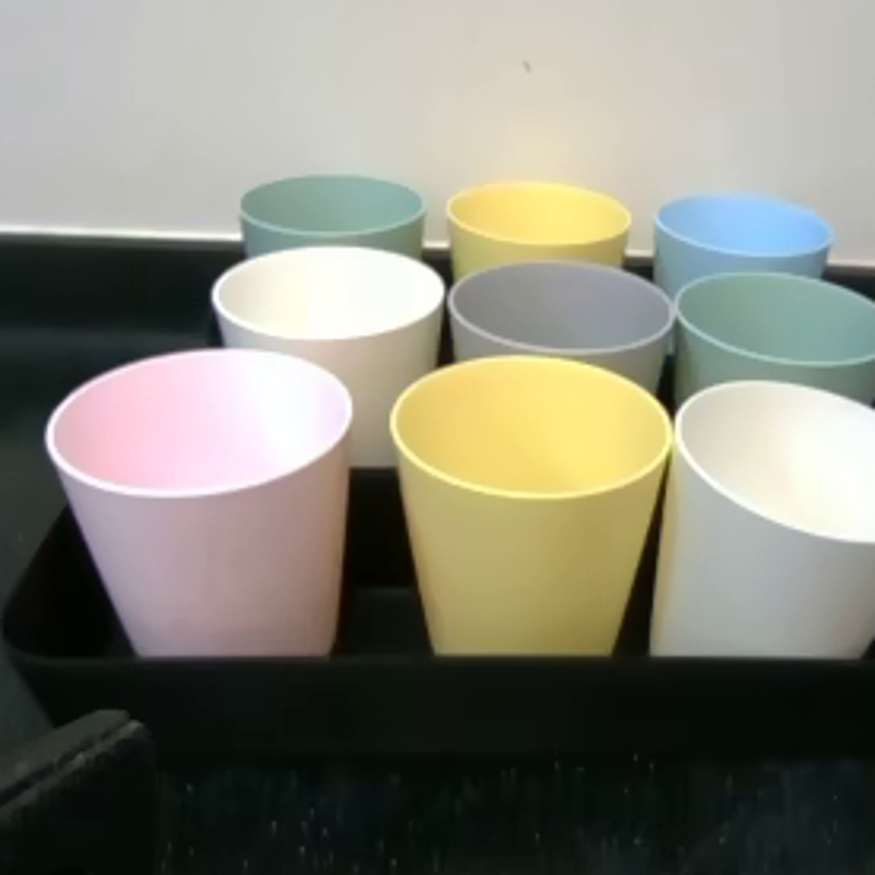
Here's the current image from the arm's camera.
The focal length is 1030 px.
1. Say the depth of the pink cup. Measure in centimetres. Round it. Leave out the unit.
24
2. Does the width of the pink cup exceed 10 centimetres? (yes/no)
No
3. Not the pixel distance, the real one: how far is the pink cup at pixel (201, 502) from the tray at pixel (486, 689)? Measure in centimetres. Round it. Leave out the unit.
9
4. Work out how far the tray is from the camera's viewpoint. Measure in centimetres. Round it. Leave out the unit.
27
